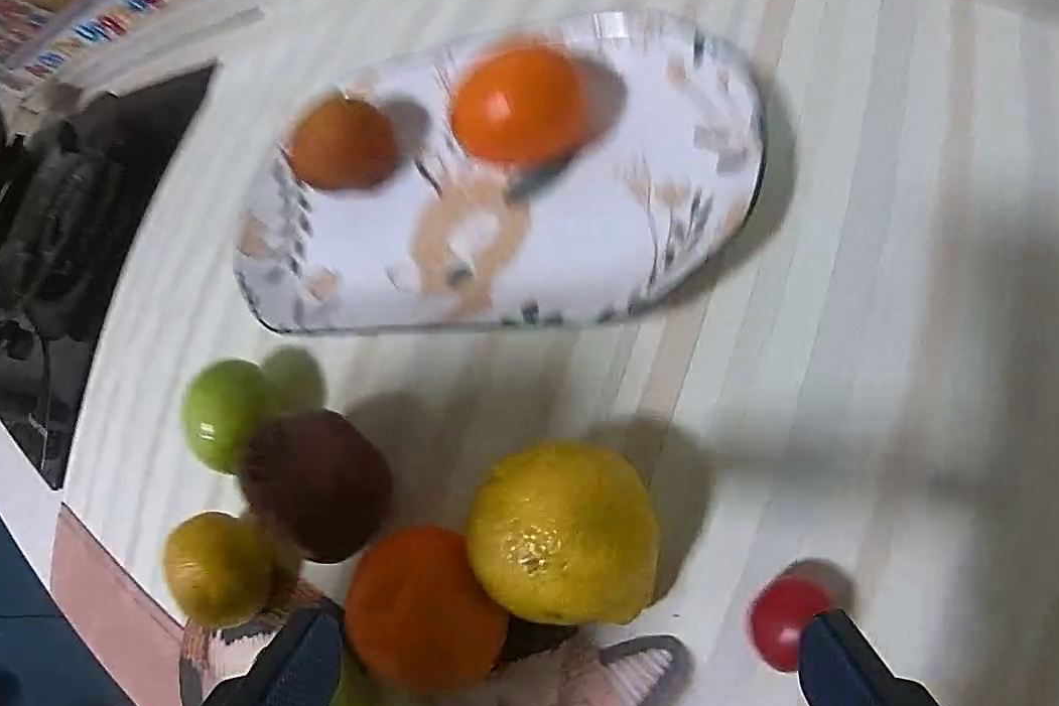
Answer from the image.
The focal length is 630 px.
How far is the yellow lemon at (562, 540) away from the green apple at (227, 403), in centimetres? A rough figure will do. 17 cm
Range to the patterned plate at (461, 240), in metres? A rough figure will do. 0.26 m
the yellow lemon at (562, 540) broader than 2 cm Yes
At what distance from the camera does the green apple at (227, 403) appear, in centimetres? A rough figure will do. 25 cm
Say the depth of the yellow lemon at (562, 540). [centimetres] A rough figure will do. 17 cm
